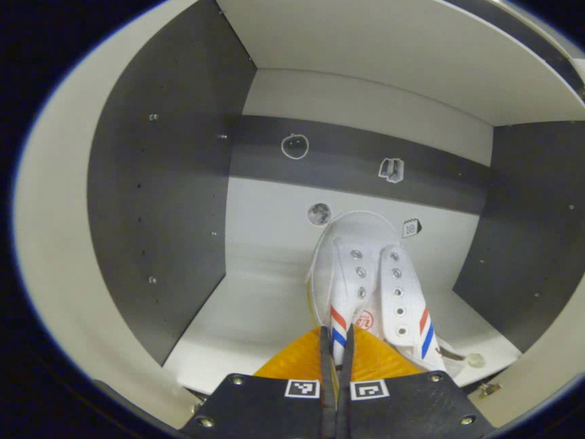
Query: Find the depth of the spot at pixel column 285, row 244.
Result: 20.2 inches
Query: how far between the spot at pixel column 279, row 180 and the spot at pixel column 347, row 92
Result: 10.9 inches
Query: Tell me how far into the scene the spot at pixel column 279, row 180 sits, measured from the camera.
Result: 18.6 inches
